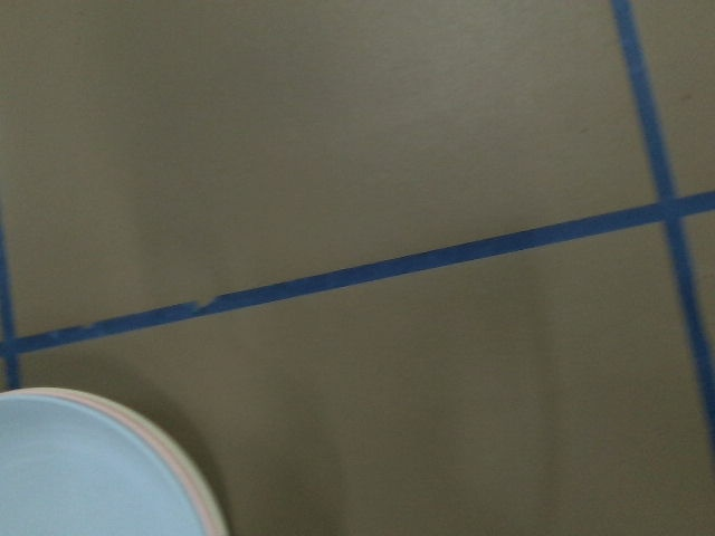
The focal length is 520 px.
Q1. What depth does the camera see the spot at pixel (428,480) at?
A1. ~0.283 m

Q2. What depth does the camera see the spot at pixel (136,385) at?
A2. ~0.311 m

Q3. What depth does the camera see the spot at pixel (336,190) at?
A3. ~0.301 m

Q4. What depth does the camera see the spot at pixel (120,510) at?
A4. ~0.294 m

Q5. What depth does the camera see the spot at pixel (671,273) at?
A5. ~0.272 m

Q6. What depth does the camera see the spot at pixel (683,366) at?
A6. ~0.268 m

